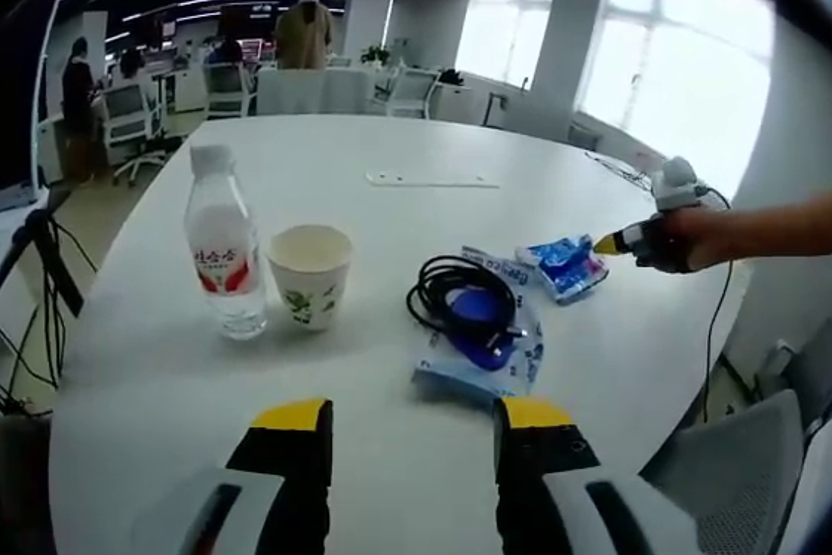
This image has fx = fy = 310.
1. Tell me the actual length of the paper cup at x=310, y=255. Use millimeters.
88
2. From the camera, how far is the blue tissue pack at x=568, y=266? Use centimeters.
40
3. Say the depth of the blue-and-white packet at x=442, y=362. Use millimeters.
263
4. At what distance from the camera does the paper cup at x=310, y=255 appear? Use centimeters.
27
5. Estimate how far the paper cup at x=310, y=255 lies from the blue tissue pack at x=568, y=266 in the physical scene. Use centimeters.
34
